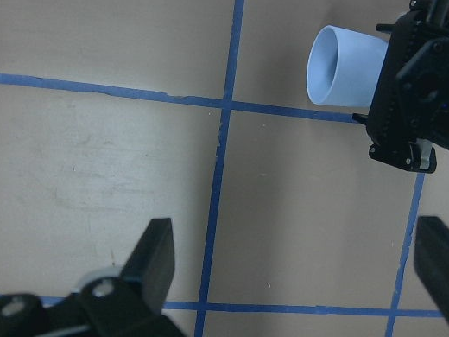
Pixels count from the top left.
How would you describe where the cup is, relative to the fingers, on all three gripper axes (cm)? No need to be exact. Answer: right 6 centimeters, up 5 centimeters and forward 22 centimeters
